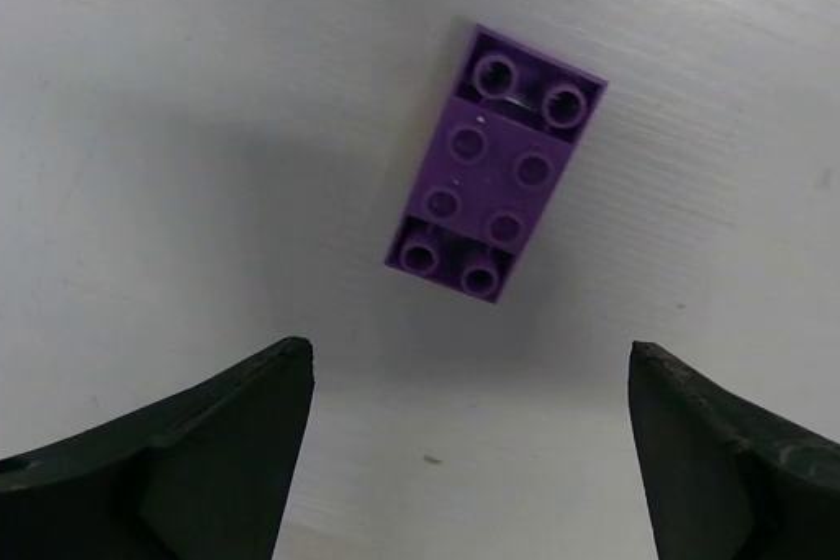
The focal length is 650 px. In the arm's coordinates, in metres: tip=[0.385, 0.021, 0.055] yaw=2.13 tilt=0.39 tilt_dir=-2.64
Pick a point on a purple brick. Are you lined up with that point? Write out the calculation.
Purple brick: pixel (519, 108)
Where the gripper would land: (468, 308)
Error right in the picture: about 0.013 m
Error up in the picture: about 0.052 m
Picture right, in the arm's axes = (cos(yaw), sin(yaw)) = (cos(2.13), sin(2.13)) = (-0.531, 0.848)
Picture up, in the arm's axes = (-sin(yaw), cos(yaw)) = (-0.848, -0.531)
Move = error right * picture right + error up * picture up = 0.013 * (-0.531, 0.848) + 0.052 * (-0.848, -0.531) = (-0.051, -0.017) m
New position = tip + move = (0.385, 0.021) + (-0.051, -0.017) = (0.334, 0.004) m
Length of the move = sqrt((-0.051)^2 + (-0.017)^2) = 0.054 m
Lined up (within 0.02 m)? 0.054 >= 0.02, so no
